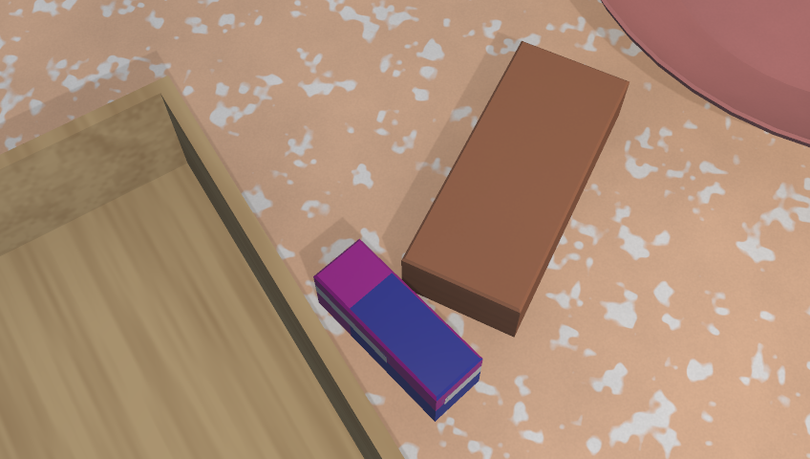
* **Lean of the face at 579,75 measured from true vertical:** 90°
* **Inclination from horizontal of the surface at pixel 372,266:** 0°
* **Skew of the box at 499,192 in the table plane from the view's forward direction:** 27°
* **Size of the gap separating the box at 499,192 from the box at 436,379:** 0.4 centimeters
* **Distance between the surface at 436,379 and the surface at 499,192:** 6.0 centimeters
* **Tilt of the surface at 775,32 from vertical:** 90°
